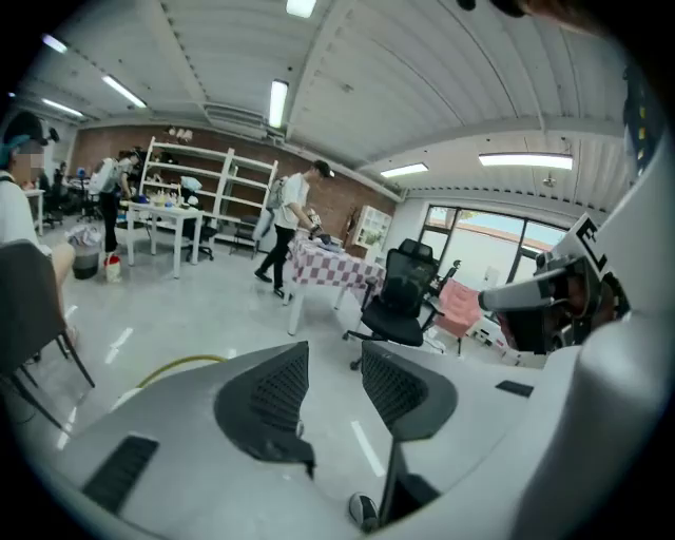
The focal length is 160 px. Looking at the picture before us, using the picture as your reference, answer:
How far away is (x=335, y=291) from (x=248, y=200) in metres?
3.11

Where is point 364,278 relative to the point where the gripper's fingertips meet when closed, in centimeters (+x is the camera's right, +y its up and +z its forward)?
(25.9, -6.2, 135.1)

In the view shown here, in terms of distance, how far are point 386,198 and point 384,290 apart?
455.9 cm

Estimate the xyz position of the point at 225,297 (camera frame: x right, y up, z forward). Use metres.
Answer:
(-1.237, -0.352, 1.552)

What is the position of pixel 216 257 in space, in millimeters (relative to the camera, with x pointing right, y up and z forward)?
(-2111, 156, 2433)

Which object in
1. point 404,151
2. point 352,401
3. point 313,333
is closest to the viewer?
point 352,401

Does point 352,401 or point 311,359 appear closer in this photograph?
point 352,401

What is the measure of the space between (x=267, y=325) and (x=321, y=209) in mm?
3751

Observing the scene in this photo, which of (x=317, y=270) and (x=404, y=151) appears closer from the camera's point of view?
(x=317, y=270)

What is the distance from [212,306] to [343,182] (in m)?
4.47

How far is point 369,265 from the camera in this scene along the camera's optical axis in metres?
1.44

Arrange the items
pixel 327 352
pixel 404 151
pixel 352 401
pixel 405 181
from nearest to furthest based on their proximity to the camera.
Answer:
1. pixel 352 401
2. pixel 327 352
3. pixel 404 151
4. pixel 405 181

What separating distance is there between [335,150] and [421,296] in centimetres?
409.0

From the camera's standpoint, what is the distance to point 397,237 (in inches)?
201.01

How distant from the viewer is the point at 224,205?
3.22 meters

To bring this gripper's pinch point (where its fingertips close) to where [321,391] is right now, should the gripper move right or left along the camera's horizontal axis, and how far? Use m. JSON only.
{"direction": "left", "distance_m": 0.110}

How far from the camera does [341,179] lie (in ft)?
14.31

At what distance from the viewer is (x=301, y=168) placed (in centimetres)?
380.5

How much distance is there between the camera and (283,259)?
2.03 m

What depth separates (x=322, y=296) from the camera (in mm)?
2416

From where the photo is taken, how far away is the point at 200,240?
215.9 cm

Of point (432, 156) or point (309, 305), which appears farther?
point (432, 156)

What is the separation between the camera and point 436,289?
3.03 metres

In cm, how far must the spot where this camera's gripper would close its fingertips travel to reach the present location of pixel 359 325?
175.7

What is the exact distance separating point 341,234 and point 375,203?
1.63 m

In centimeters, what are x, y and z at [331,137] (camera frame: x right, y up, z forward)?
(-9.2, 295.2, 303.8)

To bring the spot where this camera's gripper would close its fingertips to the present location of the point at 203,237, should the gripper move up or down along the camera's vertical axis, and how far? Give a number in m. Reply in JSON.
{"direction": "up", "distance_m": 0.529}
